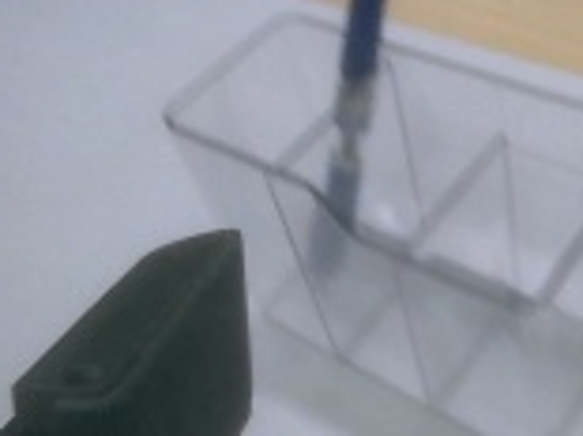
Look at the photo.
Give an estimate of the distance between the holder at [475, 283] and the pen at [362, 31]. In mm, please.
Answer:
Measured point to point, the holder at [475, 283] and the pen at [362, 31] are 89 millimetres apart.
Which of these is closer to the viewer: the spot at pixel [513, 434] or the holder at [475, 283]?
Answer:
Comparing how far the spot at pixel [513, 434] and the holder at [475, 283] are from the camera, the nearer is the holder at [475, 283].
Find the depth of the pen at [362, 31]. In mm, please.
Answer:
From where the picture was taken, the pen at [362, 31] is about 247 millimetres away.
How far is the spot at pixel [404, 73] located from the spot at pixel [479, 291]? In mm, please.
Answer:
The straight-line distance between the spot at pixel [404, 73] and the spot at pixel [479, 291] is 85 millimetres.
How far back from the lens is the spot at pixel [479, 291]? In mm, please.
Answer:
The spot at pixel [479, 291] has a depth from the camera of 201 millimetres.
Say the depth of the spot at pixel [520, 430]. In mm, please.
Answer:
The distance from the camera to the spot at pixel [520, 430] is 244 millimetres.
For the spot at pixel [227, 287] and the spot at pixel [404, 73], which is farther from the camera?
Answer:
Ranking the spot at pixel [227, 287] and the spot at pixel [404, 73] by depth, the farther comes out as the spot at pixel [404, 73].
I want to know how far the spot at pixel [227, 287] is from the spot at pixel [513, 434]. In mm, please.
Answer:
Measured point to point, the spot at pixel [227, 287] and the spot at pixel [513, 434] are 184 millimetres apart.
